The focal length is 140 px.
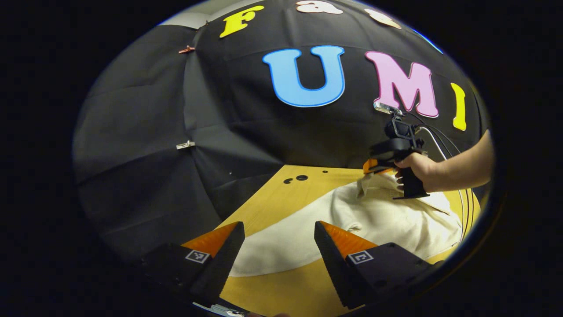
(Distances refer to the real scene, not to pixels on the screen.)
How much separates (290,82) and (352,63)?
28.3cm

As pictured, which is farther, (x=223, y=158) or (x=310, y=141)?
(x=223, y=158)

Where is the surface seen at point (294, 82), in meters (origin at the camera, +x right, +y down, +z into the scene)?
(0.058, -0.372, 0.498)

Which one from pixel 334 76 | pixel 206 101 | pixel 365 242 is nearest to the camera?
pixel 365 242

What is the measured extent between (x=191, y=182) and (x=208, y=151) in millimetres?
210

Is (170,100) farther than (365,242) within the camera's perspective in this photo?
Yes

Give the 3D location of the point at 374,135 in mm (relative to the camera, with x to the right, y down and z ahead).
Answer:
(387, -119, 481)

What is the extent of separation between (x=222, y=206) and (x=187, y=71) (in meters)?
0.921

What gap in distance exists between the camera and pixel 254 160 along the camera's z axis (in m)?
0.773

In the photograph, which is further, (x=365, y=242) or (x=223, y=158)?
(x=223, y=158)

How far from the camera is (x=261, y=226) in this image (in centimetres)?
35.6

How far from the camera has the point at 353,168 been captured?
61.7 centimetres

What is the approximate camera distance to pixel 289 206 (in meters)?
0.427

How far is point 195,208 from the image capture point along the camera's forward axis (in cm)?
63.0

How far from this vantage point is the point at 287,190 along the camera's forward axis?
519 millimetres

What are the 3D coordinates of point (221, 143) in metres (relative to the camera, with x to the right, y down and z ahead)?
(-0.321, -0.108, 0.718)

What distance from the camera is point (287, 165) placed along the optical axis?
76.9cm

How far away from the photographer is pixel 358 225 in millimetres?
273

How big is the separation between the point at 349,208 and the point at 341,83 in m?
0.499

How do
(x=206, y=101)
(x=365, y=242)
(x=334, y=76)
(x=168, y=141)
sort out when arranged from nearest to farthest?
1. (x=365, y=242)
2. (x=334, y=76)
3. (x=168, y=141)
4. (x=206, y=101)

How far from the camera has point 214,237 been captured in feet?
0.325

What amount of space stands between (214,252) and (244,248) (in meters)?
0.261

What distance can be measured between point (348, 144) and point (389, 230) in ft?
1.417
